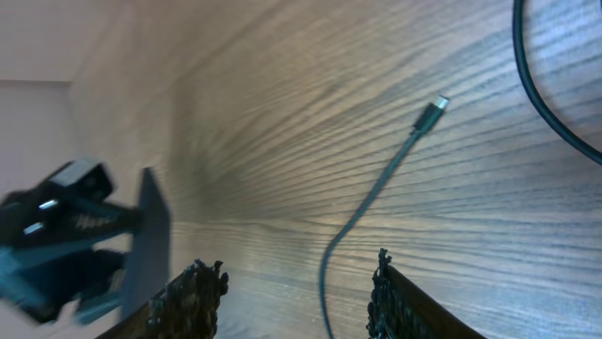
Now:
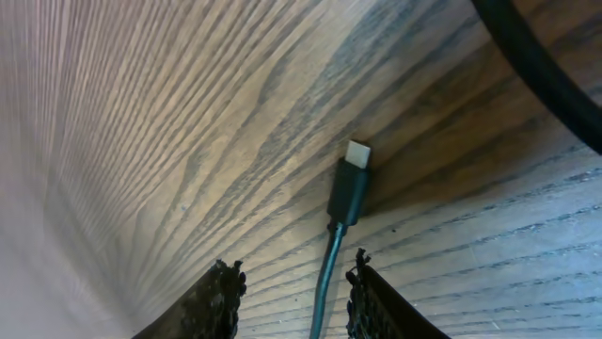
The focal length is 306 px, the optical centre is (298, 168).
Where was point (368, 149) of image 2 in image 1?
[447, 101]
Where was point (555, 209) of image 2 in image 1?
[518, 146]
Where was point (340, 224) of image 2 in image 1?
[417, 131]
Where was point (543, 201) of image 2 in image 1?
[514, 141]
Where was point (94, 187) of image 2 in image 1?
[227, 88]
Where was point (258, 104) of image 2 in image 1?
[397, 65]
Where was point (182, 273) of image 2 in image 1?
[269, 163]
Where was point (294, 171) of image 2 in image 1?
[399, 105]
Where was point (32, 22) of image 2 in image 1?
out of view
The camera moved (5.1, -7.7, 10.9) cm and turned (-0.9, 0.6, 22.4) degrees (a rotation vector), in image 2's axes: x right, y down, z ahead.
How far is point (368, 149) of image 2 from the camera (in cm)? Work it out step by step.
In image 1: (447, 101)
Lens distortion: small
With the camera's turn undone = (447, 101) rotated by (0.9, -0.6, -22.4) degrees = (406, 45)
Disparity in y = 45 - 149 = -104 px
Pixels from centre = 45 - 168 = -123 px
Depth = (focal length * move down - pixels from centre * move ahead) / disparity = (306 * (-7.7) - (-123) * 10.9) / (-104) = (-2356.2 - (-1340.7)) / (-104) = -1015.5 / (-104) = 9.8 cm
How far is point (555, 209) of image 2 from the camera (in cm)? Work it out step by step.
In image 1: (518, 146)
Lens distortion: small
With the camera's turn undone = (518, 146) rotated by (0.9, -0.6, -22.4) degrees = (488, 60)
Disparity in y = 60 - 209 = -149 px
Pixels from centre = 60 - 168 = -108 px
Depth = (focal length * move down - pixels from centre * move ahead) / disparity = (306 * (-7.7) - (-108) * 10.9) / (-149) = (-2356.2 - (-1177.2)) / (-149) = -1179 / (-149) = 7.9 cm
